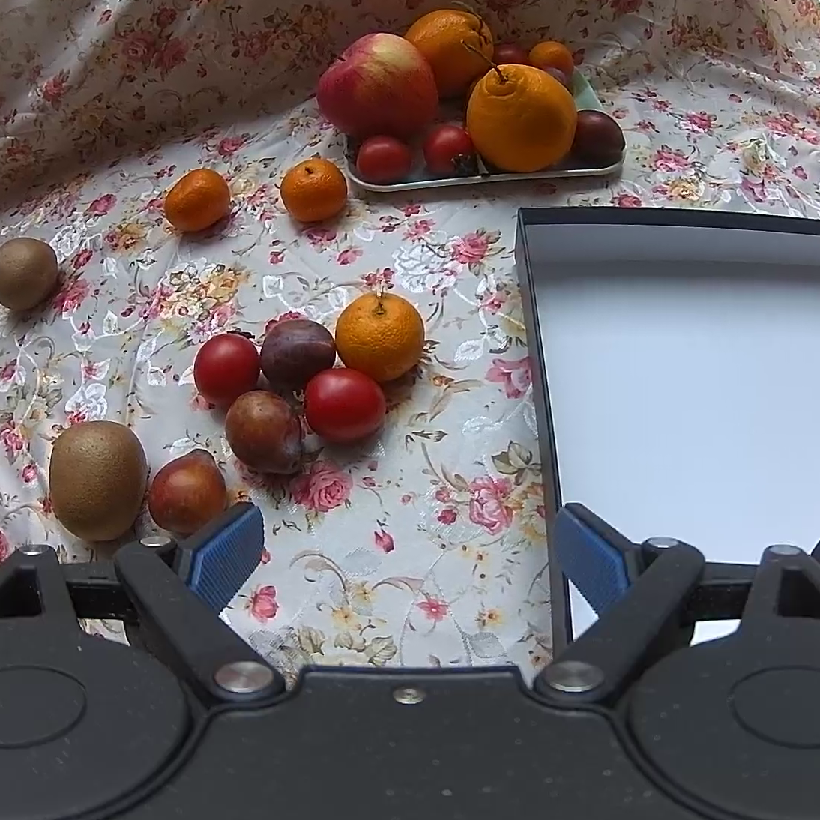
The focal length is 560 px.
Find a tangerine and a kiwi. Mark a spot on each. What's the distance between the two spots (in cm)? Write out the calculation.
Tangerine: at (381, 336), depth: about 25.1 cm
Kiwi: at (97, 480), depth: about 21.8 cm
Gap in the image plane: about 14.1 cm
Depth gap = 25.1 - 21.8 = 3.3 cm
Straight-line distance = sqrt(gap in the image plane^2 + depth gap^2) = sqrt(14.1^2 + 3.3^2) = 14.5 cm
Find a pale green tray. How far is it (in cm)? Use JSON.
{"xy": [486, 178], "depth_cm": 32.3}
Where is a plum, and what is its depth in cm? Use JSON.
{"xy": [187, 493], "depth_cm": 22.4}
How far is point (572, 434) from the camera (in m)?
0.253
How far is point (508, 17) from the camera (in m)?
0.366
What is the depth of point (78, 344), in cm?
30.2
